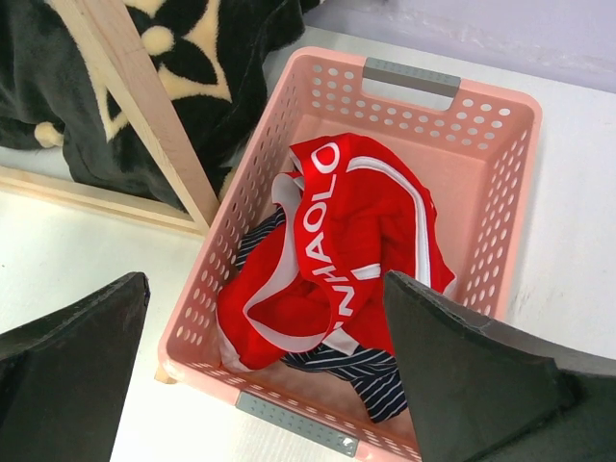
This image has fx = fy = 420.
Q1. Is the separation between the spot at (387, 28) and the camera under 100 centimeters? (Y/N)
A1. Y

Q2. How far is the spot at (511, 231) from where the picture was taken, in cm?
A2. Estimated at 30.6 centimeters.

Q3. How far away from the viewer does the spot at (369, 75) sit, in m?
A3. Roughly 0.367 meters.

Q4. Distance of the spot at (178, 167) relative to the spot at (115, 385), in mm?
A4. I'd say 161 millimeters.

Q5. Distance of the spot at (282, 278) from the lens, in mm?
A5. Approximately 282 millimeters.

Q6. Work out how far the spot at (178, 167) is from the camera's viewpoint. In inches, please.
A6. Its depth is about 9.8 inches.

